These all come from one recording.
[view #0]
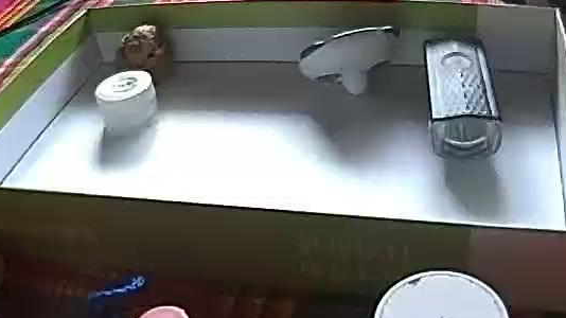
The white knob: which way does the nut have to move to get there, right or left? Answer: right
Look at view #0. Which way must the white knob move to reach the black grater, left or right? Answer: right
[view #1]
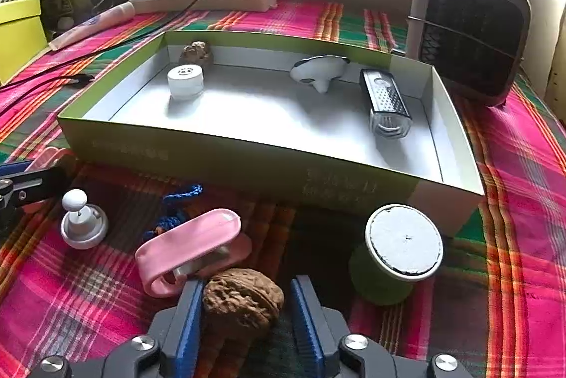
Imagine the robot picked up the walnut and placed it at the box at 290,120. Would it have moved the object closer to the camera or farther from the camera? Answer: farther
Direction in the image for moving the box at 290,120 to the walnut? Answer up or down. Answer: down
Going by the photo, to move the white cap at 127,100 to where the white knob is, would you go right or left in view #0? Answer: right
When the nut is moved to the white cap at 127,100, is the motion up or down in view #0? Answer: down
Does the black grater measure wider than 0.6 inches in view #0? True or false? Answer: true
